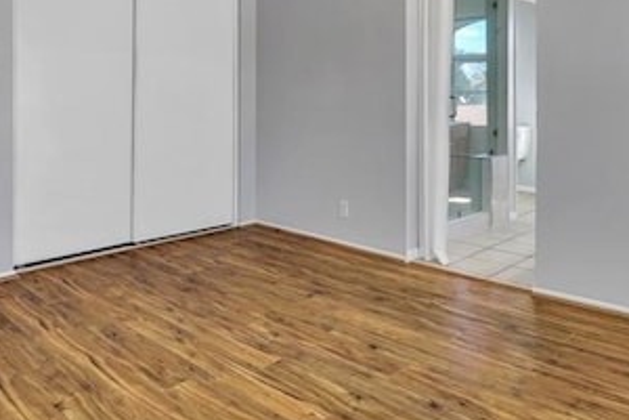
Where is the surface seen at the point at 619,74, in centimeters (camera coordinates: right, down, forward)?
(157, -71, 304)

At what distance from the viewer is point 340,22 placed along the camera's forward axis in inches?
168

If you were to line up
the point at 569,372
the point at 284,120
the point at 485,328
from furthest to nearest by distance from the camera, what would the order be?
the point at 284,120, the point at 485,328, the point at 569,372

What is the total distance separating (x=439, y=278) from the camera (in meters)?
3.82

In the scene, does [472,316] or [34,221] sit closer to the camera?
[472,316]

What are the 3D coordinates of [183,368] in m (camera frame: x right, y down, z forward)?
(-0.56, 0.65, 2.58)

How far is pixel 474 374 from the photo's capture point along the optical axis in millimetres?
2547

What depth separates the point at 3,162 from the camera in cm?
360

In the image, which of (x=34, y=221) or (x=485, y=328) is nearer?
(x=485, y=328)

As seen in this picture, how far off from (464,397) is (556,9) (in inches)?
84.3

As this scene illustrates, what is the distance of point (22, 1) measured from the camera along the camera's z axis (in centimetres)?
358

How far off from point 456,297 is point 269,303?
1061 mm

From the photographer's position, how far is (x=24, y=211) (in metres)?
3.80

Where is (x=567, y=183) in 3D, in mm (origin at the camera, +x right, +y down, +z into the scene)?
(1385, -163, 3308)

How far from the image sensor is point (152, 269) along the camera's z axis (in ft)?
12.8

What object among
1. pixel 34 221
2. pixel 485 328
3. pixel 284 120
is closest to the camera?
pixel 485 328

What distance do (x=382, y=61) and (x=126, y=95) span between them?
6.10 ft

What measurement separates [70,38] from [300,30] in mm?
1723

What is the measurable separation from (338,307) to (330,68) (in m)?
1.94

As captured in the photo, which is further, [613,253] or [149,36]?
[149,36]

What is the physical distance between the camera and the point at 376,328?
302 cm

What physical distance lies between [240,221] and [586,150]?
9.31 ft

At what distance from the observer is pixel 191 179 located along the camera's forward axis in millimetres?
4694
